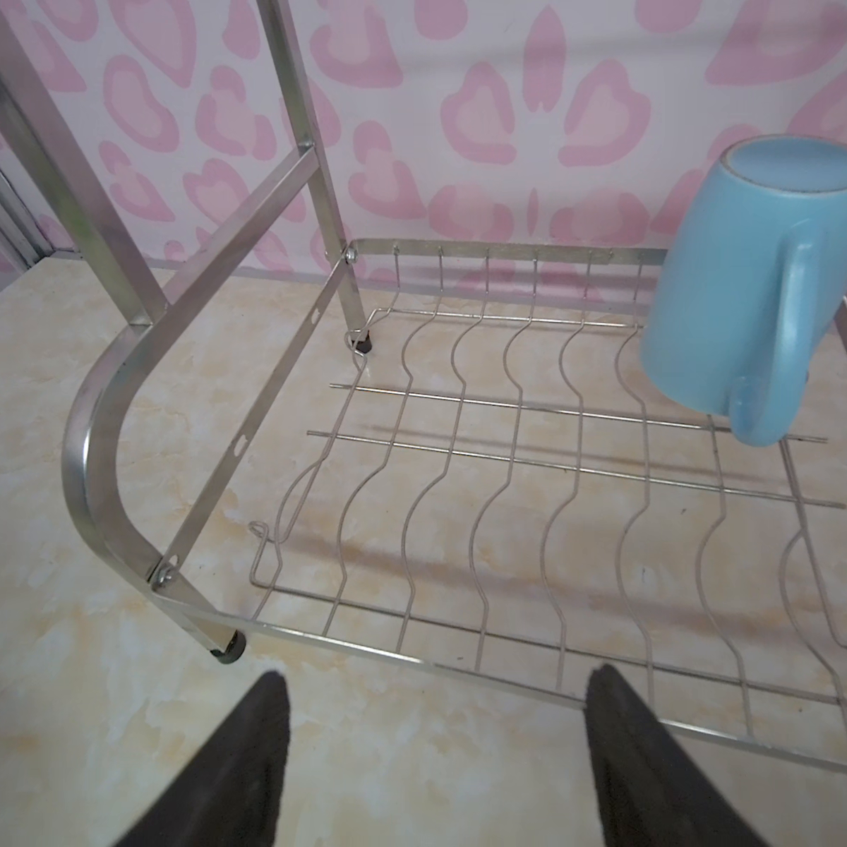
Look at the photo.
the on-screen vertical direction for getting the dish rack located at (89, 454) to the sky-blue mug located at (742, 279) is up
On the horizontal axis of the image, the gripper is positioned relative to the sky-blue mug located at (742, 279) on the left.
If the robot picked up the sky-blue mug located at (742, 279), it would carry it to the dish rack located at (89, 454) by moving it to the left in the frame.
